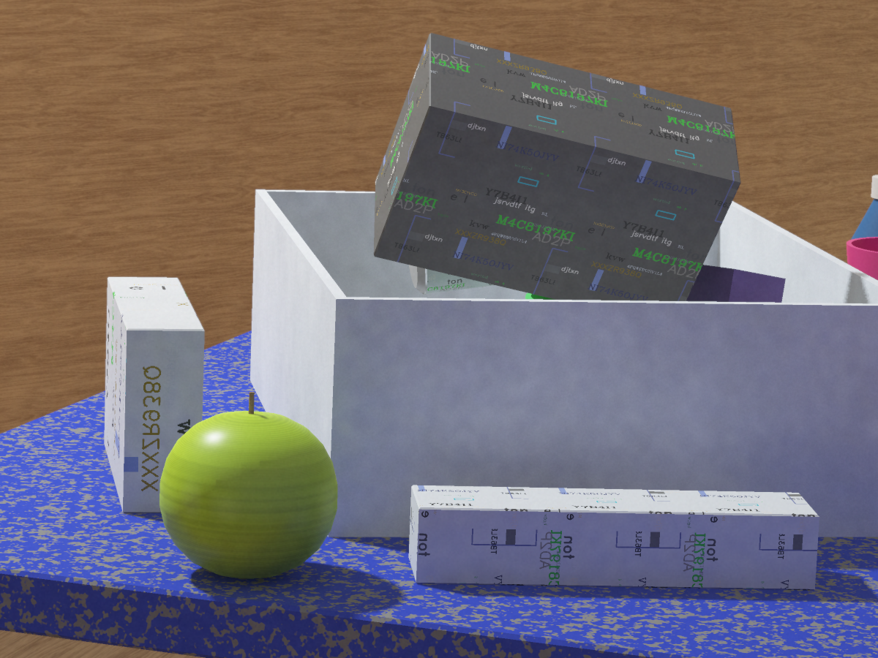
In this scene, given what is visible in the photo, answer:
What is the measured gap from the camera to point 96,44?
17.836ft

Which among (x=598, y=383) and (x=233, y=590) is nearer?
(x=233, y=590)

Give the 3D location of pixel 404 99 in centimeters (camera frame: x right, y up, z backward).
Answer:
(-6.9, 45.6, -599.6)

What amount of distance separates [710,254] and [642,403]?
0.416 m

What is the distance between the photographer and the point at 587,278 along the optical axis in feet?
5.347

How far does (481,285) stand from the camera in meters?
1.728

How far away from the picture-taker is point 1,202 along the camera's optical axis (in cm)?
534.3

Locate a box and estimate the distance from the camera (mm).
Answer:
(149, 382), 1524 mm

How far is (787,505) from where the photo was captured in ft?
4.747

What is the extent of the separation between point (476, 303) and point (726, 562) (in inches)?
7.13

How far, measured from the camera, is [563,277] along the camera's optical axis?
1.629 metres

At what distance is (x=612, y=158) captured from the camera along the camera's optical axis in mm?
1578

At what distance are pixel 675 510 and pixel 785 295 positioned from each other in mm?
362

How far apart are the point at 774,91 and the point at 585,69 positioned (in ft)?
2.076

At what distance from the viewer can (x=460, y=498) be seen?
1435 mm

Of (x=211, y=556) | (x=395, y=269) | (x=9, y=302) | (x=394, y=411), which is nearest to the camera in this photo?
(x=211, y=556)

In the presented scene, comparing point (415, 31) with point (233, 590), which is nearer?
point (233, 590)

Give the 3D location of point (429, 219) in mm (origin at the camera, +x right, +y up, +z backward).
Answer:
(-5, 58, -1604)
